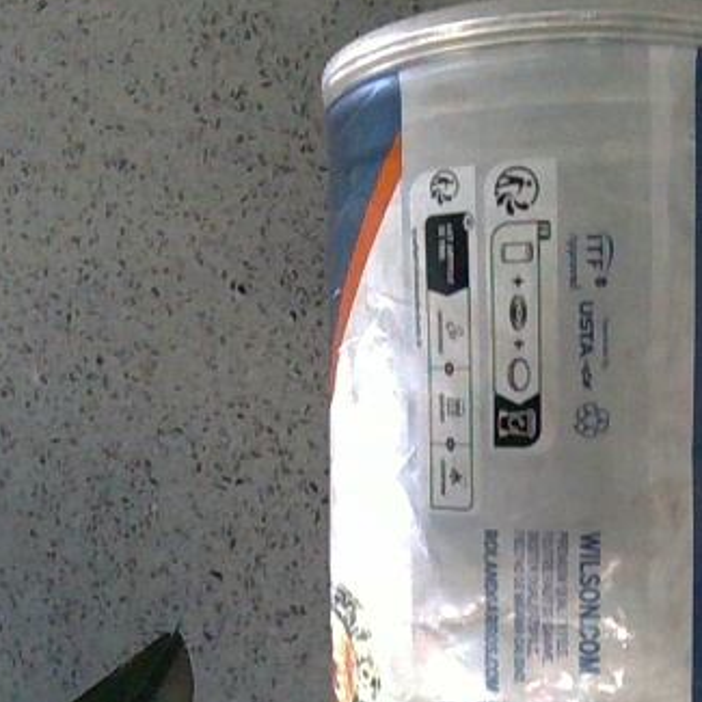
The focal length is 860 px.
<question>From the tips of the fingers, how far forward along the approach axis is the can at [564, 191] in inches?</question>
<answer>I'd say 1.2 inches.</answer>
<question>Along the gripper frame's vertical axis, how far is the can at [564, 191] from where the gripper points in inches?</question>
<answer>1.9 inches up in the tool frame.</answer>
